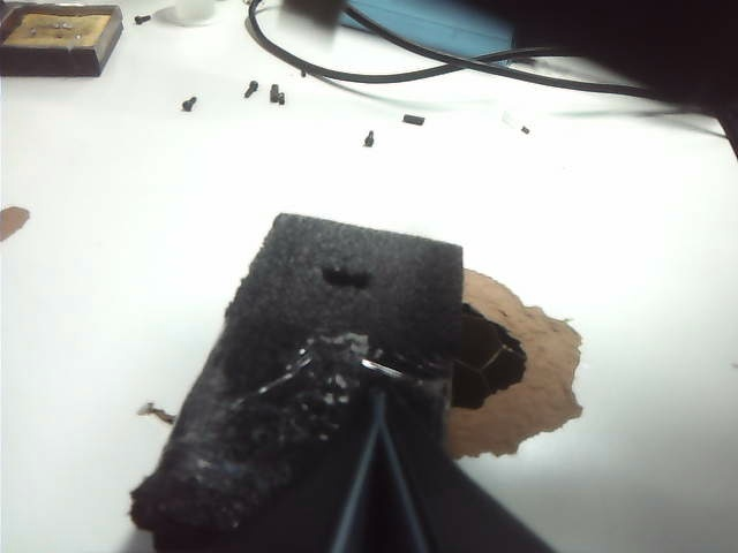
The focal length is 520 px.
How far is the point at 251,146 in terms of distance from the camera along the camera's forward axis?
10.53 inches

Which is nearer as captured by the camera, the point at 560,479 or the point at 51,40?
the point at 560,479

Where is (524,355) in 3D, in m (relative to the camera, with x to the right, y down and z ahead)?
(0.053, 0.028, 0.192)

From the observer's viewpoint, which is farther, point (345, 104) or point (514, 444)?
point (345, 104)

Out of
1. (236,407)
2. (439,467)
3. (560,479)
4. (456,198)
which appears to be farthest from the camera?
(456,198)

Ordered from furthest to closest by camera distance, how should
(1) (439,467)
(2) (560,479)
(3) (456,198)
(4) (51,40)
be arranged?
(4) (51,40)
(3) (456,198)
(2) (560,479)
(1) (439,467)

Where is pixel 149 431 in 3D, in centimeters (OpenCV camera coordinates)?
(-7.0, 4.7, 15.9)

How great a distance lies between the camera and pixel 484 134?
0.966ft

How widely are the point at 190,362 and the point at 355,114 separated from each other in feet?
0.585

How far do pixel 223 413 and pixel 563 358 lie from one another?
127 mm

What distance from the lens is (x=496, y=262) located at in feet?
0.738

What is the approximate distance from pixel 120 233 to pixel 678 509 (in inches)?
8.81

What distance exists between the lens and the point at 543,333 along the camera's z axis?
20.0 cm

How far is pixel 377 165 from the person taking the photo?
26.6 cm

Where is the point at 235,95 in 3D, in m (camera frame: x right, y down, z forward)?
(-0.082, -0.106, 0.302)

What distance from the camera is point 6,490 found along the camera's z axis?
0.475 feet

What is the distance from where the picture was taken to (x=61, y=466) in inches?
5.92

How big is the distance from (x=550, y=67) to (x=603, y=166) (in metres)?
0.118

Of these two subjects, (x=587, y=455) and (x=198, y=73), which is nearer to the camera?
(x=587, y=455)

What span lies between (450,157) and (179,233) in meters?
0.141

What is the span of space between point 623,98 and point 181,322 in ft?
0.986

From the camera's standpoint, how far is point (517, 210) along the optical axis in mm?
250

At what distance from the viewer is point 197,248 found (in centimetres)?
21.4
